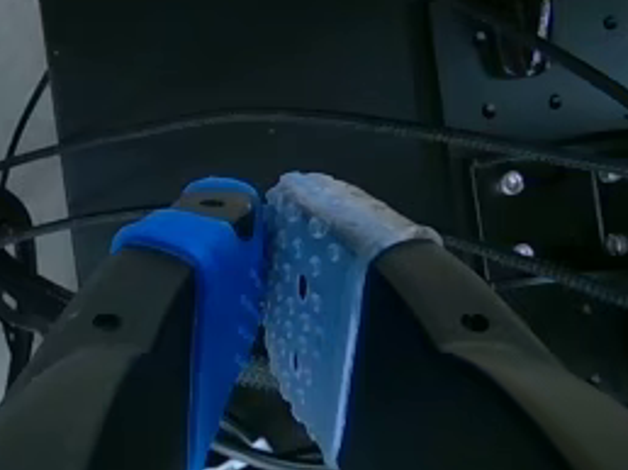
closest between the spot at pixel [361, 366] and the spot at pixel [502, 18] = spot at pixel [361, 366]
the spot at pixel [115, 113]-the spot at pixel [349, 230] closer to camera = spot at pixel [349, 230]
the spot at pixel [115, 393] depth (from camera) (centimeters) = 8.0
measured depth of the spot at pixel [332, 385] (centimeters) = 11.5
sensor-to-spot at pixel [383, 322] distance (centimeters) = 10.3
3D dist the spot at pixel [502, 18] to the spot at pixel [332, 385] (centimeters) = 31.8
